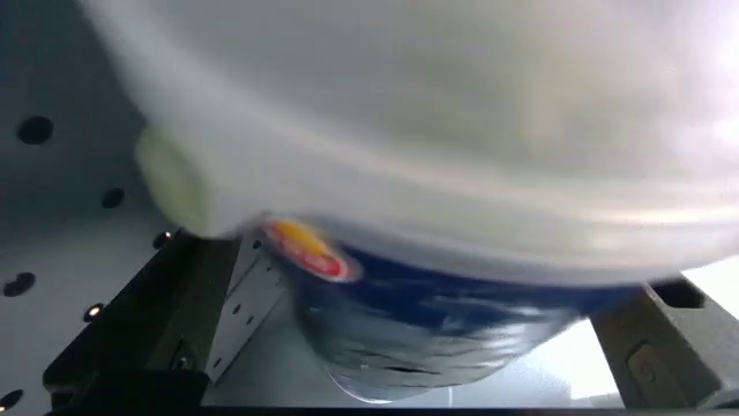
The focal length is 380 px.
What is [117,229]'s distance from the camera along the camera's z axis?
0.323 ft

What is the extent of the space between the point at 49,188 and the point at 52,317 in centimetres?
3.5

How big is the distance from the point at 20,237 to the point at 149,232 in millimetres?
30

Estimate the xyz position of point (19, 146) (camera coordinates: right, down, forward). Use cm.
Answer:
(-6.7, -1.3, 7.2)

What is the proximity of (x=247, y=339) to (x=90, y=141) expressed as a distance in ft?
0.450

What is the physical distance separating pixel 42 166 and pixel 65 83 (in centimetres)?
1.8

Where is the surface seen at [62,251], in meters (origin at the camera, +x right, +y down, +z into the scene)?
(-0.071, 0.009, 0.088)

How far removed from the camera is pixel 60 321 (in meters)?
0.095

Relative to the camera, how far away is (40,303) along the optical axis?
0.291 feet

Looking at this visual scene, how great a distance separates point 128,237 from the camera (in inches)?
4.03

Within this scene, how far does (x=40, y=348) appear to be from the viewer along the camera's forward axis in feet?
0.308

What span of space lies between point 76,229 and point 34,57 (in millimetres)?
39

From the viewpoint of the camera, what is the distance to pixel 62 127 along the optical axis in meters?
0.077

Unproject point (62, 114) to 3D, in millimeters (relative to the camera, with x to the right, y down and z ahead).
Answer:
(-62, -20, 77)

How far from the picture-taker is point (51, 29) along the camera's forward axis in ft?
0.225

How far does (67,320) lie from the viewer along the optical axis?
97 millimetres

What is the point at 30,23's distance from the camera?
6.6 cm
